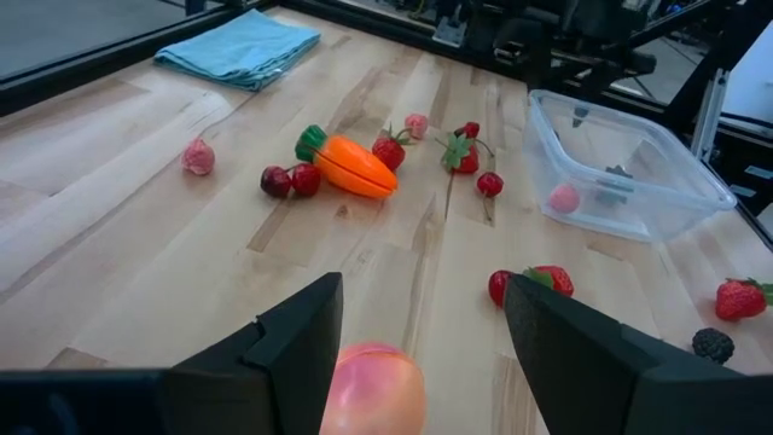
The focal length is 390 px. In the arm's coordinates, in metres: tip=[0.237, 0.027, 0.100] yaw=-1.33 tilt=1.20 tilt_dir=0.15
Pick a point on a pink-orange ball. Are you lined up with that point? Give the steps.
Pink-orange ball: at (371, 386)
Going straight down, the gripper lands at: (363, 428)
Offset right in the image ≈ 0.002 m
Offset up in the image ≈ 0.017 m
Image right, in the arm's axes = (cos(yaw), sin(yaw)) = (cos(-1.33), sin(-1.33)) = (0.238, -0.971)
Image up, in the arm's axes = (-sin(yaw), cos(yaw)) = (0.971, 0.238)
Move = offset right × image right + offset up × image up = 0.002 × (0.238, -0.971) + 0.017 × (0.971, 0.238) = (0.017, 0.002) m
Target = tip + move = (0.237, 0.027) + (0.017, 0.002) = (0.254, 0.029) m
Distance to move = √(0.017² + 0.002²) = 0.017 m
Lined up (within 0.02 m)? 0.017 < 0.02, so yes
